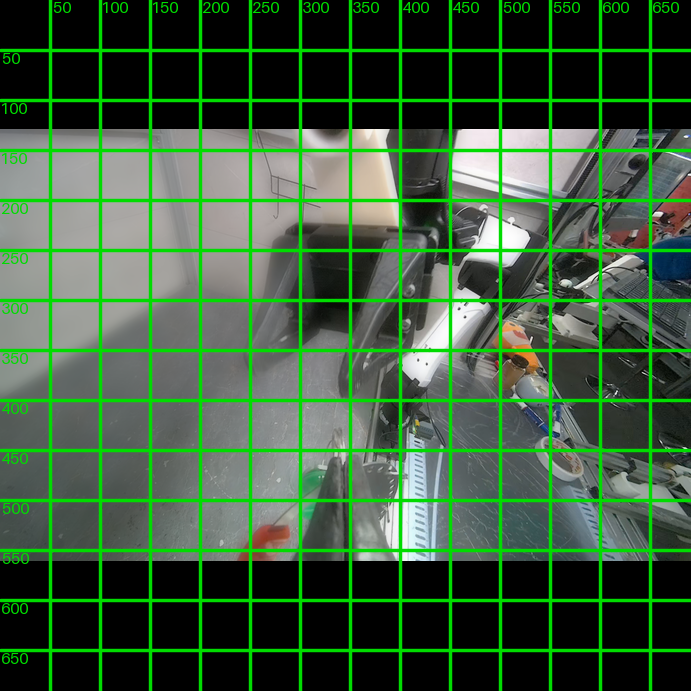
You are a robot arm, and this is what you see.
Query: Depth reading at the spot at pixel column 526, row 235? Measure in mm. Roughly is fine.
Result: 389 millimetres
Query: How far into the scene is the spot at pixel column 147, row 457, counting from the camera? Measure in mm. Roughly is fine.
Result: 436 millimetres
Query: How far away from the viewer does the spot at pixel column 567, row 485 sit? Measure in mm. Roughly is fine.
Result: 552 millimetres
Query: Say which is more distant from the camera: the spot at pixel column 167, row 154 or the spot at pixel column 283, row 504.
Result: The spot at pixel column 167, row 154
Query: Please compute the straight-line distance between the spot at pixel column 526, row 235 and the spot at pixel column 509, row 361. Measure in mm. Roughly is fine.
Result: 443 millimetres
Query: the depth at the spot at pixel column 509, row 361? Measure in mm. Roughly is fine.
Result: 716 millimetres
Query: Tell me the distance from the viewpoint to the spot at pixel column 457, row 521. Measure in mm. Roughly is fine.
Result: 456 millimetres
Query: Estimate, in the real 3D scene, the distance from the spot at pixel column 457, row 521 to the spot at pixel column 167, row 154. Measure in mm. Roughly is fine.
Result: 1082 millimetres
